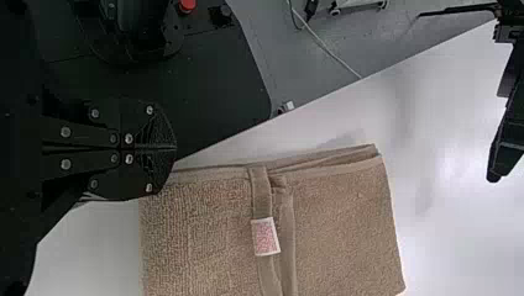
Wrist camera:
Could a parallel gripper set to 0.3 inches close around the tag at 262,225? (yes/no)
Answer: no
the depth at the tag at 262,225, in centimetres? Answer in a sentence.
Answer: The tag at 262,225 lies at roughly 21.7 centimetres from the camera.
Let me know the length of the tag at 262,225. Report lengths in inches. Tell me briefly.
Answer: Tip to tip, the tag at 262,225 measures about 1.1 inches.
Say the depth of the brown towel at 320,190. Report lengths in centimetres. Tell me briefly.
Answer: The depth of the brown towel at 320,190 is 27.6 centimetres.
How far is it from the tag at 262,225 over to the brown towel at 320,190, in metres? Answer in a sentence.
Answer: The actual distance between the tag at 262,225 and the brown towel at 320,190 is close to 0.085 metres.
